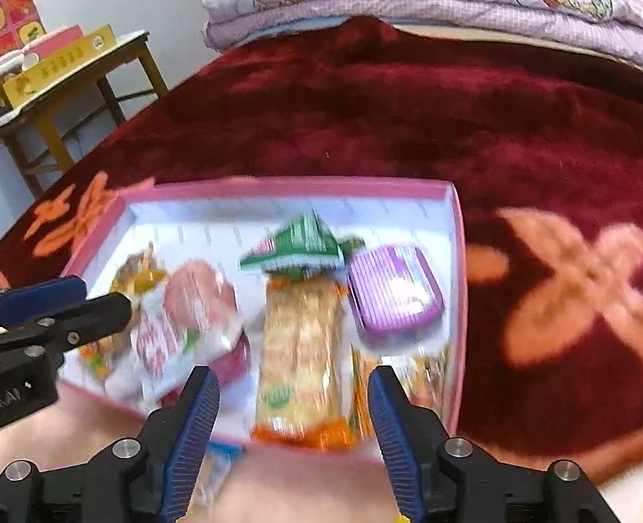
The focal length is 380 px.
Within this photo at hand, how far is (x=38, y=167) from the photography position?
104.4cm

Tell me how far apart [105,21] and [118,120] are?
0.516 m

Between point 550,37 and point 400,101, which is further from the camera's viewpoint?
point 550,37

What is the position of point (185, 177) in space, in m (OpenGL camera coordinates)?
(-0.137, 0.086, -0.364)

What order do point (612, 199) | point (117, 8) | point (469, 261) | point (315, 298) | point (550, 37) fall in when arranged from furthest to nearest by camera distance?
point (117, 8)
point (550, 37)
point (612, 199)
point (469, 261)
point (315, 298)

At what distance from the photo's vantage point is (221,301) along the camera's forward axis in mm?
201

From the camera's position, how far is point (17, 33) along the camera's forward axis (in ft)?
2.967

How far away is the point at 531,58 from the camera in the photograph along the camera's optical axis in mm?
468

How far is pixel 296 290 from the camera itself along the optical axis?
0.710ft

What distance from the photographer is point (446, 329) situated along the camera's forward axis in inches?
7.98

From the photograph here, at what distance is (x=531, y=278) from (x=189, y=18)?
91.39 inches

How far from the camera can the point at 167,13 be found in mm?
1646

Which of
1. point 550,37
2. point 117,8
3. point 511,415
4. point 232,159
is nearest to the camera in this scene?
point 511,415

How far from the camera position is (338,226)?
0.270 meters

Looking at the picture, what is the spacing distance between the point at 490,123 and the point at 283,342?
33.0 centimetres

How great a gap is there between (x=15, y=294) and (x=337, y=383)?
0.537 feet

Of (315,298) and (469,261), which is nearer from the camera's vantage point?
(315,298)

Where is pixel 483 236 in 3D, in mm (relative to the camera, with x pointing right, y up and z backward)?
(111, 18, -245)

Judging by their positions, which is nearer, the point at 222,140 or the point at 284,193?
the point at 284,193

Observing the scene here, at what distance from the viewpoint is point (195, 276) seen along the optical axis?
0.681 ft

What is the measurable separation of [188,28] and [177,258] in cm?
216.1

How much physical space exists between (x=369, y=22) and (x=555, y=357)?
2.052 feet

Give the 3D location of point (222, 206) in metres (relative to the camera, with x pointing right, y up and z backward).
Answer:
(-0.077, 0.043, -0.290)
